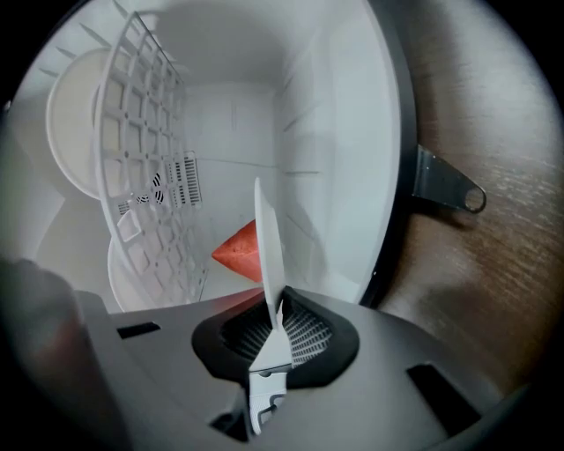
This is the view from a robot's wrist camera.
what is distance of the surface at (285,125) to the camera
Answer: Depth: 16.2cm.
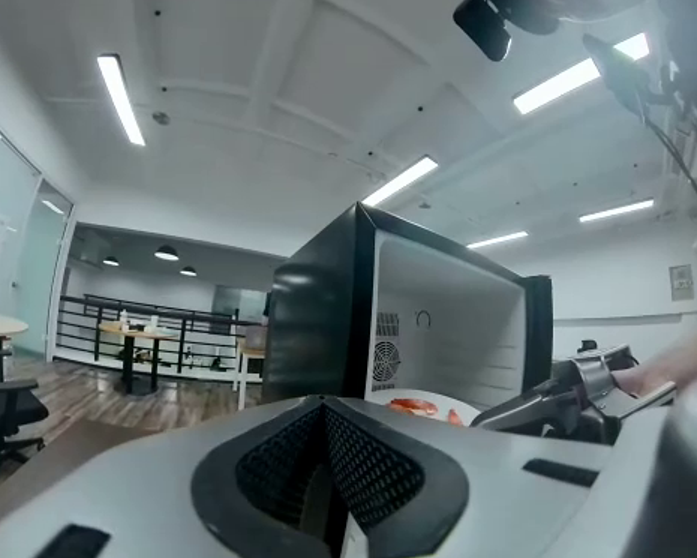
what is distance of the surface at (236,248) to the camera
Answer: Depth: 319.4cm.
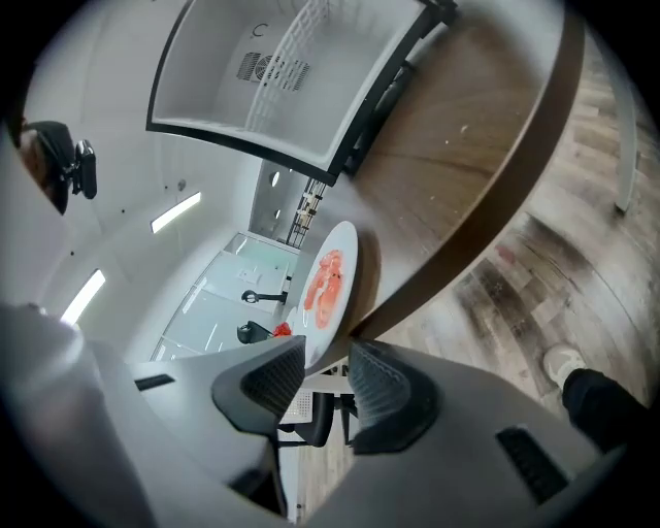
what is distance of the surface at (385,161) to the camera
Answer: Depth: 14.4cm.
